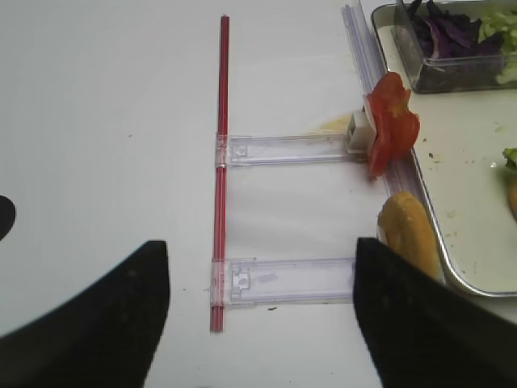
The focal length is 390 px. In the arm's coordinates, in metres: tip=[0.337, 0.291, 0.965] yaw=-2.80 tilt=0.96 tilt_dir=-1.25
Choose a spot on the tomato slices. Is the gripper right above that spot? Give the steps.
Tomato slices: pixel (390, 123)
Spot straight below the gripper: (254, 368)
Error right in the image: about 0.125 m
Error up in the image: about 0.194 m
Image right, in the arm's axes = (cos(yaw), sin(yaw)) = (cos(-2.80), sin(-2.80)) = (-0.942, -0.335)
Image up, in the arm's axes = (-sin(yaw), cos(yaw)) = (0.335, -0.942)
Move = error right * image right + error up * image up = 0.125 * (-0.942, -0.335) + 0.194 * (0.335, -0.942) = (-0.053, -0.225) m
Goal = tip + move = (0.337, 0.291) + (-0.053, -0.225) = (0.284, 0.066) m
Length of the move = sqrt((-0.053)^2 + (-0.225)^2) = 0.231 m
Lined up (within 0.02 m)? 0.231 >= 0.02, so no
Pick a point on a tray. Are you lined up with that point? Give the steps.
Tray: pixel (452, 279)
Spot straight below the gripper: (254, 368)
Error right in the image: about 0.157 m
Error up in the image: about 0.059 m
Image right, in the arm's axes = (cos(yaw), sin(yaw)) = (cos(-2.80), sin(-2.80)) = (-0.942, -0.335)
Image up, in the arm's axes = (-sin(yaw), cos(yaw)) = (0.335, -0.942)
Move = error right * image right + error up * image up = 0.157 * (-0.942, -0.335) + 0.059 * (0.335, -0.942) = (-0.128, -0.108) m
Goal = tip + move = (0.337, 0.291) + (-0.128, -0.108) = (0.209, 0.183) m
Length of the move = sqrt((-0.128)^2 + (-0.108)^2) = 0.167 m
Lined up (within 0.02 m)? 0.167 >= 0.02, so no
